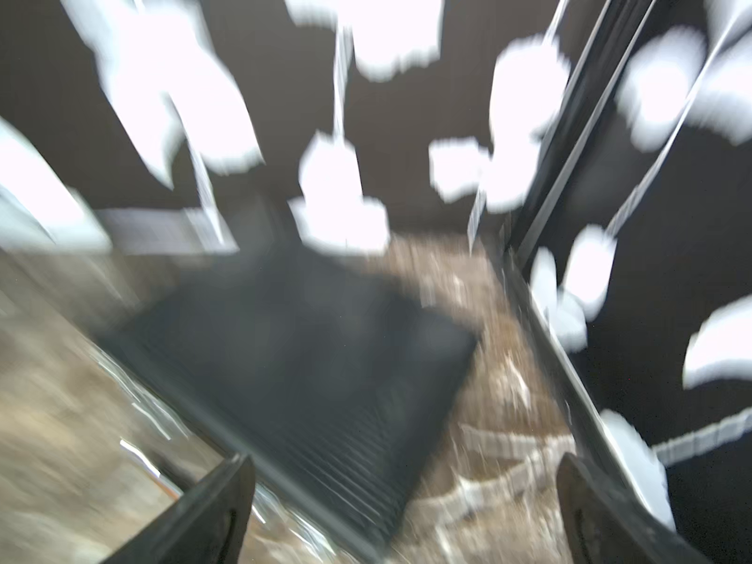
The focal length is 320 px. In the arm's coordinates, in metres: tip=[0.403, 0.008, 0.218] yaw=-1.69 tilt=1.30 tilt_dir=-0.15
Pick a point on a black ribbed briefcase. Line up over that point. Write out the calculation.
Black ribbed briefcase: at (306, 351)
Going straight down, the gripper lands at: (377, 553)
Error right in the image ≈ -0.062 m
Error up in the image ≈ 0.111 m
Image right, in the arm's axes = (cos(yaw), sin(yaw)) = (cos(-1.69), sin(-1.69)) = (-0.119, -0.993)
Image up, in the arm's axes = (-sin(yaw), cos(yaw)) = (0.993, -0.119)
Move = error right * image right + error up * image up = -0.062 * (-0.119, -0.993) + 0.111 * (0.993, -0.119) = (0.118, 0.048) m
New position = tip + move = (0.403, 0.008) + (0.118, 0.048) = (0.521, 0.056) m
Distance to move = sqrt(0.118^2 + 0.048^2) = 0.127 m
Lined up before the move (within 0.02 m)? 0.127 >= 0.02, so no
